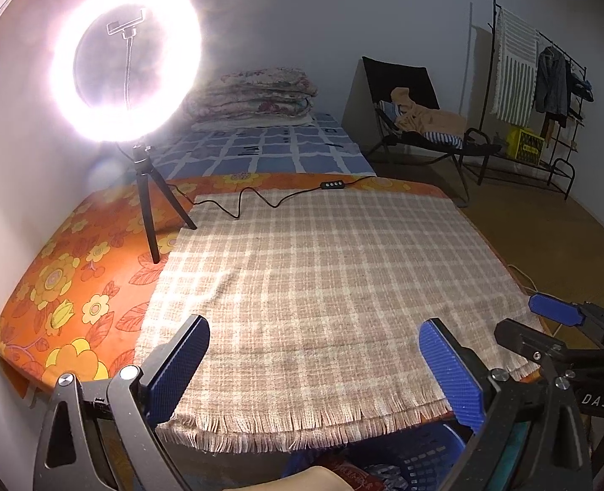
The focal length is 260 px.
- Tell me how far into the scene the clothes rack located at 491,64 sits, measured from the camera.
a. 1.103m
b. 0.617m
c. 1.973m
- a
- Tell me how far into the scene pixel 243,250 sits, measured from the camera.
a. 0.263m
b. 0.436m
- b
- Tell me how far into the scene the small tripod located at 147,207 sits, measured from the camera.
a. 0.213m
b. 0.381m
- b
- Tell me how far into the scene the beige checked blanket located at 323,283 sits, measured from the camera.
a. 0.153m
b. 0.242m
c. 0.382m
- c
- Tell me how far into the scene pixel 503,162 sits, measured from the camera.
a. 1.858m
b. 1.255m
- a
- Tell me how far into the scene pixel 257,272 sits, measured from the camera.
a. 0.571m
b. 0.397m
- b
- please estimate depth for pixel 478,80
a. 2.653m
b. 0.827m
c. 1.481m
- c
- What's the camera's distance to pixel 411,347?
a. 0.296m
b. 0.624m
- a
